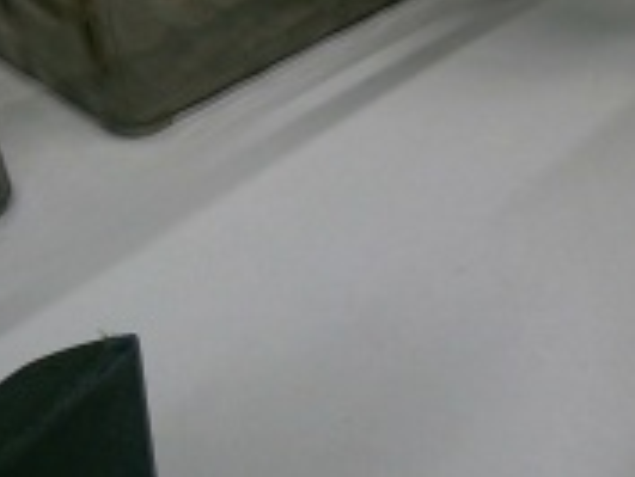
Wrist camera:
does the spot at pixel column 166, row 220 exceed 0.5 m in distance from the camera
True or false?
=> false
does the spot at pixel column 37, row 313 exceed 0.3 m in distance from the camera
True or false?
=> false
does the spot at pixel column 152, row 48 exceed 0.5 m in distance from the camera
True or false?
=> false
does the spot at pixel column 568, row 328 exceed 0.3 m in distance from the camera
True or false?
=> false
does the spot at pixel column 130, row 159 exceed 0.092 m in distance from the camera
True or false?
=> true
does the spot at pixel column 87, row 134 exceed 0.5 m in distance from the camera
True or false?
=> false
